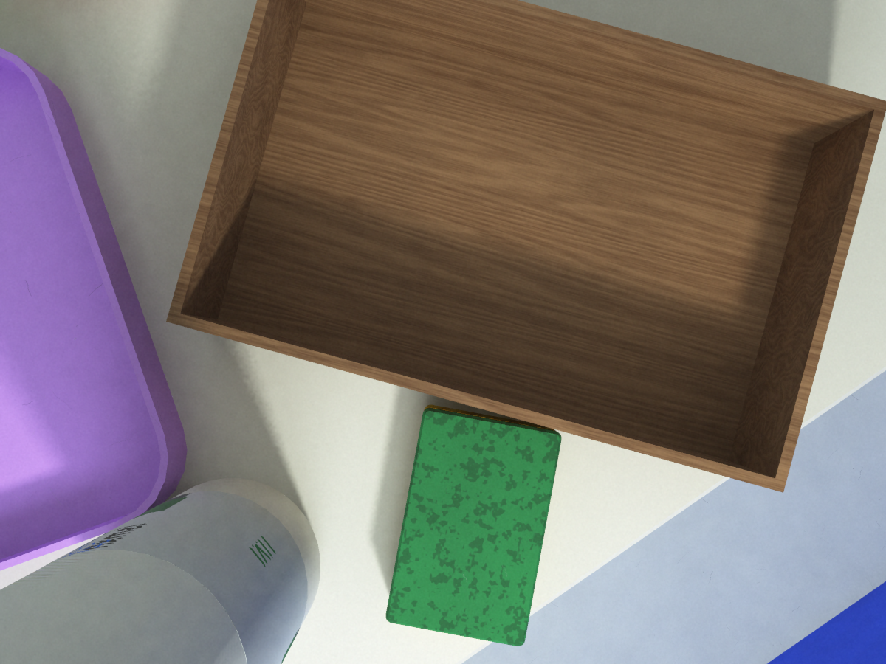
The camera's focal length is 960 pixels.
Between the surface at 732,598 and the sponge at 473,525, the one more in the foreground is the sponge at 473,525.
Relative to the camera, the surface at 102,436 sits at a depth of forty-one centimetres.
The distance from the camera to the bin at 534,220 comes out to forty-one centimetres.
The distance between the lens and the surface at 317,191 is forty-one centimetres.
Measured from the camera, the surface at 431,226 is forty-one centimetres away.
